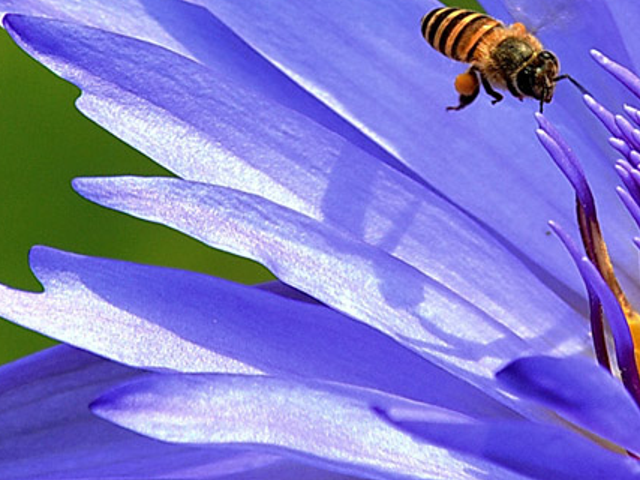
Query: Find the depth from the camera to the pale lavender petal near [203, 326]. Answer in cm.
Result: 14.1 centimeters
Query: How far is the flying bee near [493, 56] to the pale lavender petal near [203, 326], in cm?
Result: 3.0 centimeters
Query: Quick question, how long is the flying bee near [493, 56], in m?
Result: 0.013 meters
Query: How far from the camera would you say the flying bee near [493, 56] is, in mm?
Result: 156 millimeters
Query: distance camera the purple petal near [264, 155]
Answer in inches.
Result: 6.0 inches
